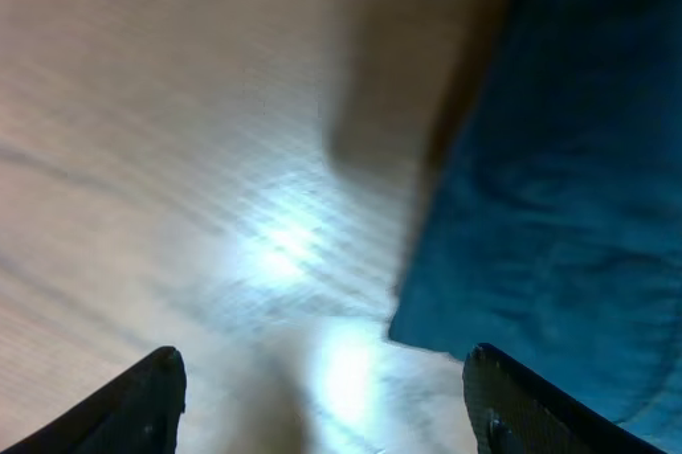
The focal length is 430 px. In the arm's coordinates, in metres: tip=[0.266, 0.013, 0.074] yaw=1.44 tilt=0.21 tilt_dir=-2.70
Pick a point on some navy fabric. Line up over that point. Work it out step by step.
Navy fabric: at (579, 266)
Going straight down, the gripper lands at: (347, 241)
Offset right in the image ≈ 0.091 m
Offset up in the image ≈ -0.005 m
Image right, in the arm's axes = (cos(yaw), sin(yaw)) = (cos(1.44), sin(1.44)) = (0.130, 0.991)
Image up, in the arm's axes = (-sin(yaw), cos(yaw)) = (-0.991, 0.130)
Move = offset right × image right + offset up × image up = 0.091 × (0.130, 0.991) + (-0.005) × (-0.991, 0.130) = (0.017, 0.090) m
Goal = tip + move = (0.266, 0.013) + (0.017, 0.090) = (0.283, 0.103) m
Length of the move = √(0.017² + 0.090²) = 0.092 m
Lined up before moving (within 0.02 m)? 0.092 ≥ 0.02, so no
